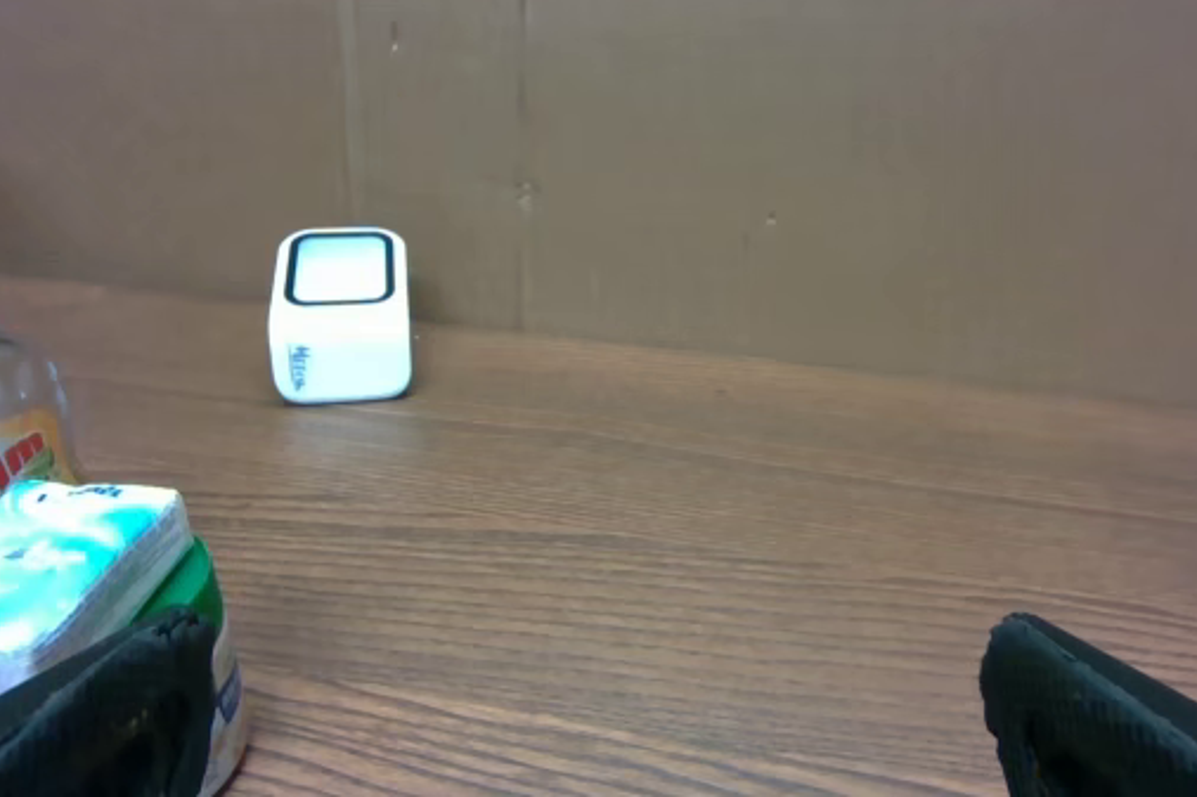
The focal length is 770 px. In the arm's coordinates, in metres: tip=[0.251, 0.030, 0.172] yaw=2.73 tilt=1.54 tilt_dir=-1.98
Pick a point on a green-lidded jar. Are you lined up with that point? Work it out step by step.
Green-lidded jar: pixel (190, 587)
Going straight down, the gripper lands: below the picture
Gap right in the picture ~ -0.131 m
Gap up in the picture ~ 0.117 m
Picture right, in the arm's axes = (cos(yaw), sin(yaw)) = (cos(2.73), sin(2.73)) = (-0.916, 0.400)
Picture up, in the arm's axes = (-sin(yaw), cos(yaw)) = (-0.400, -0.916)
Move = gap right * picture right + gap up * picture up = -0.131 * (-0.916, 0.400) + 0.117 * (-0.400, -0.916) = (0.073, -0.160) m
New position = tip + move = (0.251, 0.030) + (0.073, -0.160) = (0.324, -0.130) m
Distance to move = sqrt(0.073**2 + (-0.160)**2) = 0.176 m
Lined up (within 0.02 m)? 0.176 >= 0.02, so no
